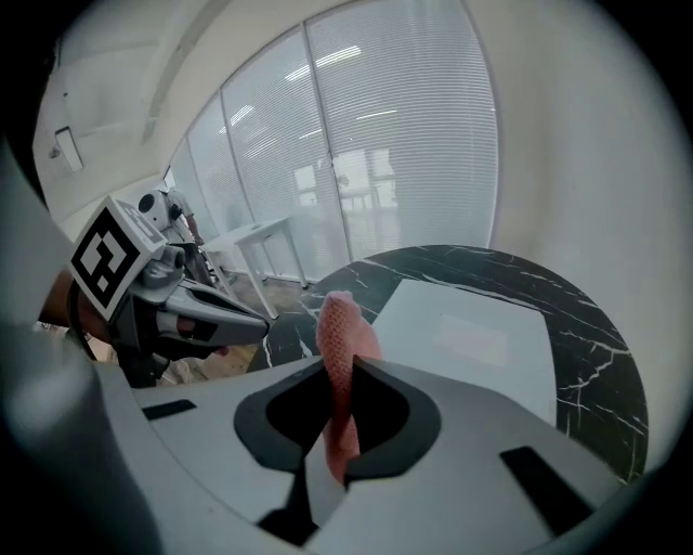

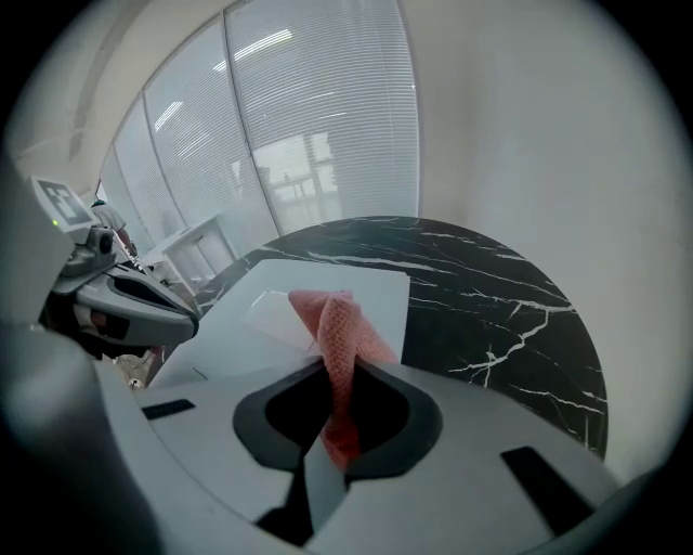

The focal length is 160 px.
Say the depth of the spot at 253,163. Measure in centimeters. 92
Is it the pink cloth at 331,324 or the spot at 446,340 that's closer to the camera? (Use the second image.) pink cloth at 331,324
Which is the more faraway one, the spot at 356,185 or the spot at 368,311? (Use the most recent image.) spot at 356,185
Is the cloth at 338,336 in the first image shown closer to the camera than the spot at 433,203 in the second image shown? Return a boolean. True
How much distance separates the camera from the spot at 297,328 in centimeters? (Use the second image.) 15
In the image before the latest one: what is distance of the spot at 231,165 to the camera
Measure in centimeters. 138
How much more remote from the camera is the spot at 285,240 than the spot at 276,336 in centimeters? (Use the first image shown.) 126
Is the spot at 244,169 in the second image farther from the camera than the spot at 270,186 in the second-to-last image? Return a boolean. False
